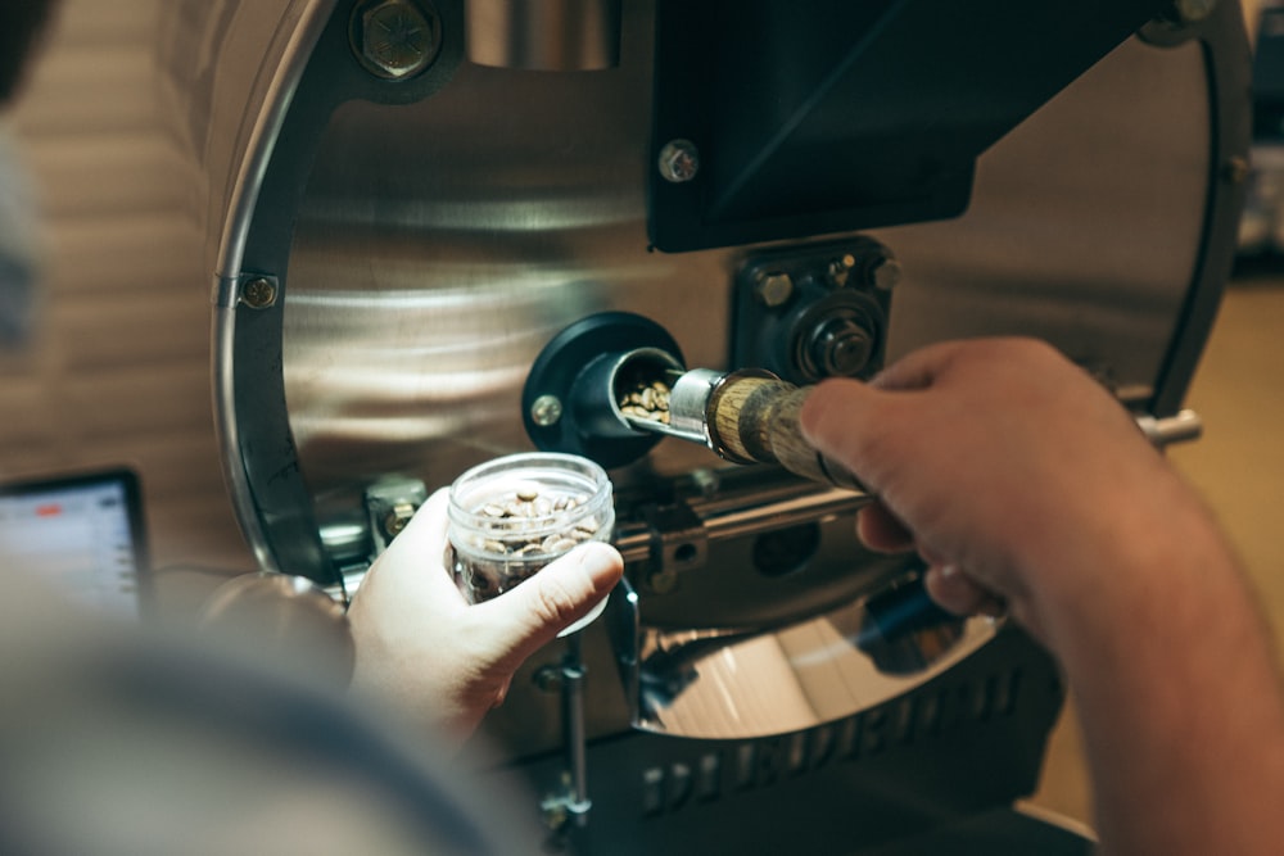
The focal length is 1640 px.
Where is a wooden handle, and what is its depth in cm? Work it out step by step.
Position in the image: (769, 429)
Endpoints: (715, 392), (863, 490)
Size in pixels = sqrt((863 - 715)**2 + (490 - 392)**2) = 178 px
Physical size ~ 6.9 cm
Distance from the camera = focal length * physical size / size in pixels = 1640 * 6.9 / 178 = 63.6 cm
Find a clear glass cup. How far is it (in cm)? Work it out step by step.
Position in the image: (524, 520)
Endpoints: (451, 558), (606, 476)
Size in pixels = sqrt((606 - 451)**2 + (558 - 476)**2) = 175 px
Physical size ~ 7.6 cm
Distance from the camera = focal length * physical size / size in pixels = 1640 * 7.6 / 175 = 71.2 cm
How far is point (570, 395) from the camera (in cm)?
74.4
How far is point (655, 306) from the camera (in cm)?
75.0
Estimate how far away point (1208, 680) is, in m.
0.537
